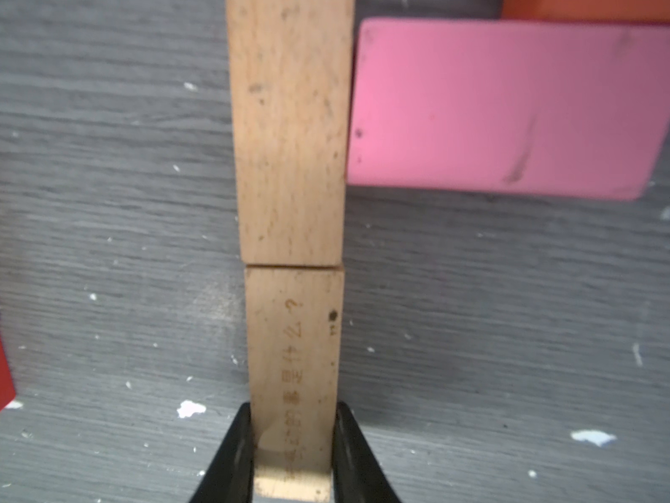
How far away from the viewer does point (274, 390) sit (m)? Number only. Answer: 0.076
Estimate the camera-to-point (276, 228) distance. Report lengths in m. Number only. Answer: 0.063
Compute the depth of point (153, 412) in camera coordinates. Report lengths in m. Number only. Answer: 0.096
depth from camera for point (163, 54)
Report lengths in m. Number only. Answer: 0.064
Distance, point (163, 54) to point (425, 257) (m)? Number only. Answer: 0.083
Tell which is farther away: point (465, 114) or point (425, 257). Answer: point (425, 257)
